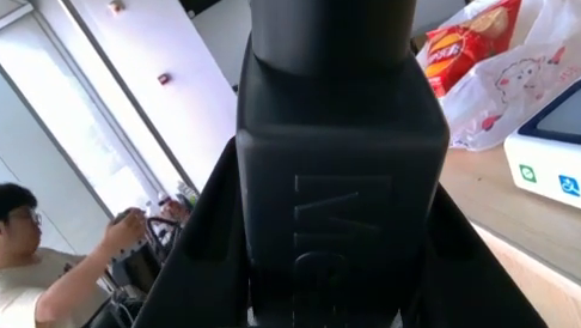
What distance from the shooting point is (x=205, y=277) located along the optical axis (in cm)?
7.4

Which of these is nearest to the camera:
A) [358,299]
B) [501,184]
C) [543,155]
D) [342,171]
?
[342,171]

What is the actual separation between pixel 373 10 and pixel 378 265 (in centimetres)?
4.8

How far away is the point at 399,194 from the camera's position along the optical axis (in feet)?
0.22

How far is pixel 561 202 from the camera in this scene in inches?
13.77

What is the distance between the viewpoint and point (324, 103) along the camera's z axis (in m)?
0.07

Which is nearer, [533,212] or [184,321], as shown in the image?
[184,321]

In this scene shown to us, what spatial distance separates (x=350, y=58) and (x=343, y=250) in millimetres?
36

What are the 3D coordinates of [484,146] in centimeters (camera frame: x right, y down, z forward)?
(24.8, -2.2, 49.8)

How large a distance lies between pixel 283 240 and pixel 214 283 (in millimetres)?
15

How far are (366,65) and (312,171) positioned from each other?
0.071ft

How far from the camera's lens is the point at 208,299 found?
0.07 meters

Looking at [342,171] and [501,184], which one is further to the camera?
[501,184]

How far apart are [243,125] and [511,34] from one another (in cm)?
60.3

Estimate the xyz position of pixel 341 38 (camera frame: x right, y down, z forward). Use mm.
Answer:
(9, -21, 66)

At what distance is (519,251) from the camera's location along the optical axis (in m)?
0.33

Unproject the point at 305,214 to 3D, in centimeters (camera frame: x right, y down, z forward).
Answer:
(0.3, 0.9, 7.1)

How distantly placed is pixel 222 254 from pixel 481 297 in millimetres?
50

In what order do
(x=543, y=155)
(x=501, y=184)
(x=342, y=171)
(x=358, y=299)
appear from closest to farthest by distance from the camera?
(x=342, y=171) < (x=358, y=299) < (x=543, y=155) < (x=501, y=184)

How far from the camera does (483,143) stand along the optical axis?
0.50m

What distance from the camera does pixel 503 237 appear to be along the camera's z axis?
0.35 metres

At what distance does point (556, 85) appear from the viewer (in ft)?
1.56

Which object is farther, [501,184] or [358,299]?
[501,184]
